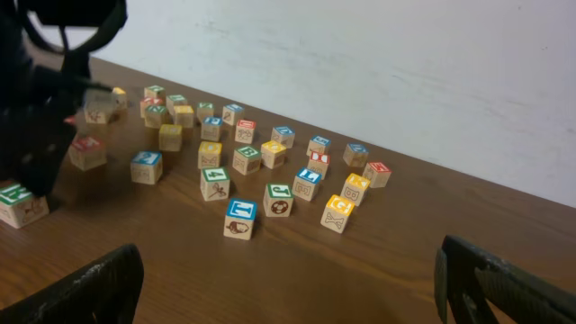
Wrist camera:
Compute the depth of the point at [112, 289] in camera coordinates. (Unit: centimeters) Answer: I'd say 7.6 centimeters.
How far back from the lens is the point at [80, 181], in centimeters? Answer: I'd estimate 35.4 centimeters.
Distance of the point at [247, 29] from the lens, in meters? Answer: The depth is 0.601 meters.
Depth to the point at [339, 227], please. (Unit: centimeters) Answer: The point at [339, 227] sits about 36.1 centimeters away.
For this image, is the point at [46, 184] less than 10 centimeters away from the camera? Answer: no
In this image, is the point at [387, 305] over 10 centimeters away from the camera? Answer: yes
